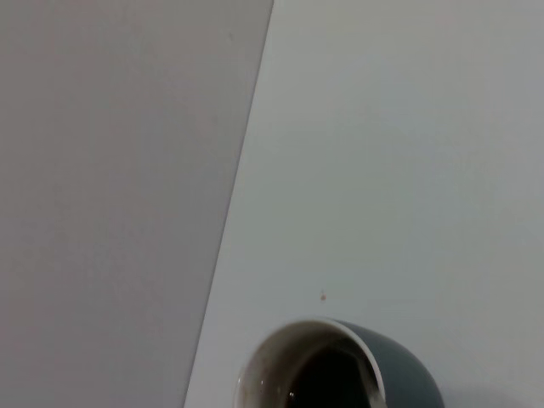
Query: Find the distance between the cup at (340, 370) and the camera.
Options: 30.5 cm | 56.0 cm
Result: 30.5 cm
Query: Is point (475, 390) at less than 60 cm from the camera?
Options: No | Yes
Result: Yes
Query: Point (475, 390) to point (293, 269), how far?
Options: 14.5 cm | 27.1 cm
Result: 14.5 cm
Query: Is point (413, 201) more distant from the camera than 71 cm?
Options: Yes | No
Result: No
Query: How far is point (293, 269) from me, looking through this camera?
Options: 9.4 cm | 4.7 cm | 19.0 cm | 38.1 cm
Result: 38.1 cm
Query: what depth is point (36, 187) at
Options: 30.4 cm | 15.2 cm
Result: 30.4 cm
